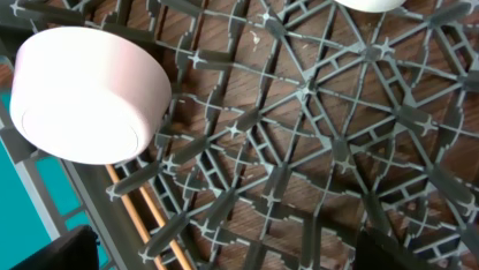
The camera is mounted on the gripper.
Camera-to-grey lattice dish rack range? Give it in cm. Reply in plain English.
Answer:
The depth of the grey lattice dish rack is 32.5 centimeters.
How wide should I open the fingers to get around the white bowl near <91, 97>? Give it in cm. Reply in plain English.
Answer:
For the white bowl near <91, 97>, the width is 10.2 centimeters.
